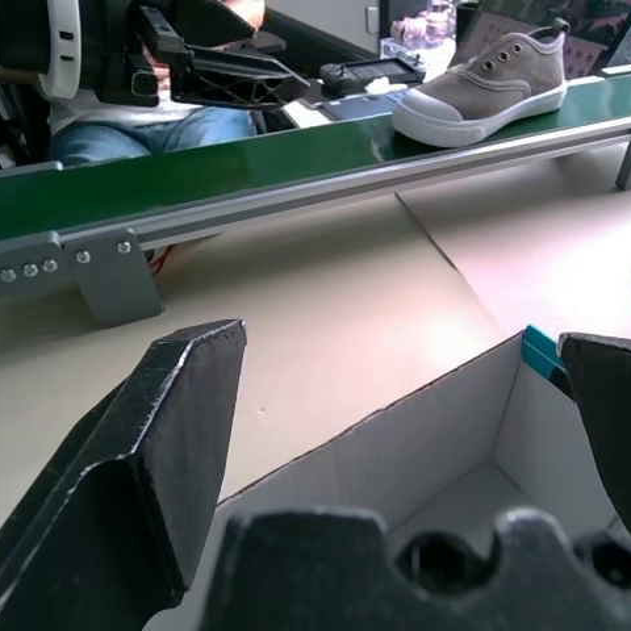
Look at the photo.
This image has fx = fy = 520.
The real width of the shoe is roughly 5.5 centimeters.
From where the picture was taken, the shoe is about 40.0 centimeters away.
